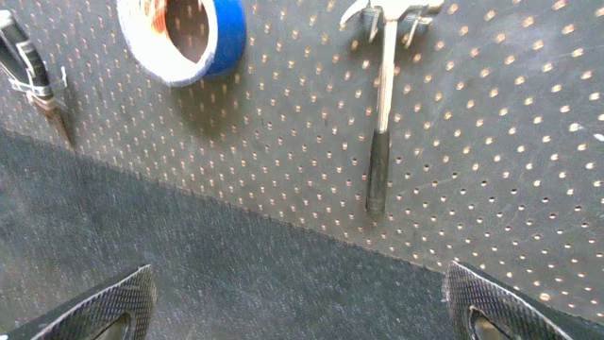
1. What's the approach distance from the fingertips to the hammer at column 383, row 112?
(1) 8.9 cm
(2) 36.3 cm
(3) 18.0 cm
(3) 18.0 cm
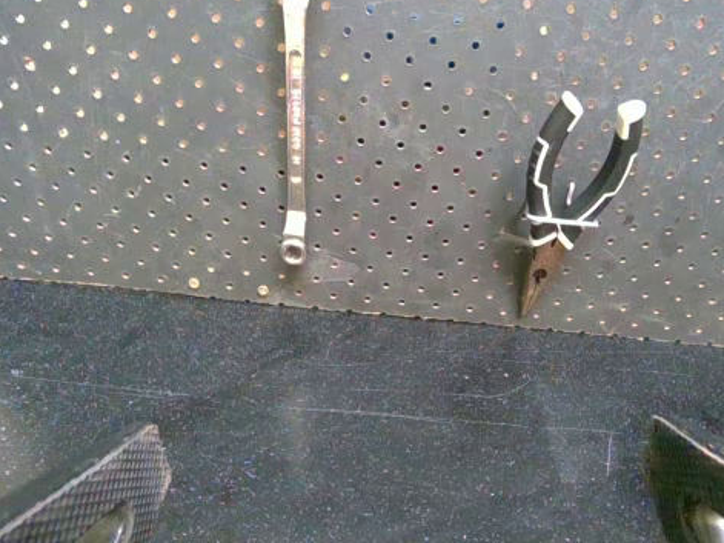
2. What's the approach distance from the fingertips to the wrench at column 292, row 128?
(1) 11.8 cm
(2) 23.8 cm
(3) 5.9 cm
(2) 23.8 cm
